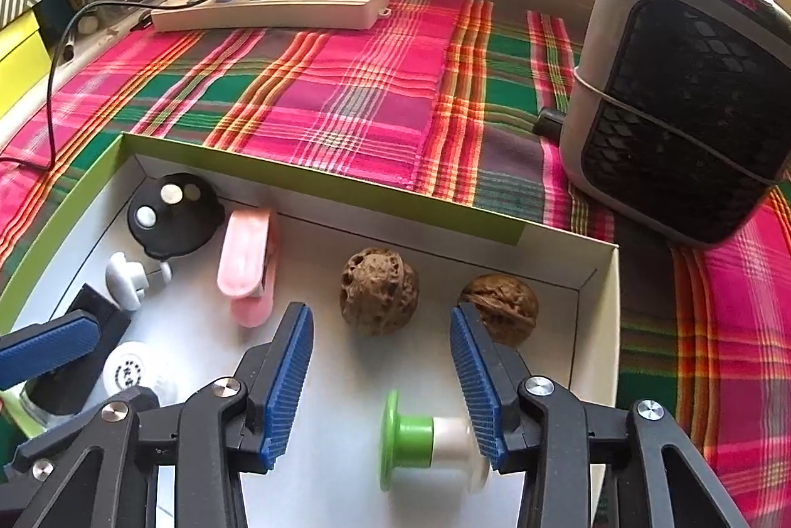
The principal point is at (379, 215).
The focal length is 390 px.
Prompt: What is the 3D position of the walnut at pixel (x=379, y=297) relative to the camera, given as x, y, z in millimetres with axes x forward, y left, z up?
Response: 124, -1, -26

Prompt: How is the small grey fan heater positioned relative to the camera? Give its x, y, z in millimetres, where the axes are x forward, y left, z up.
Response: 106, -124, 49

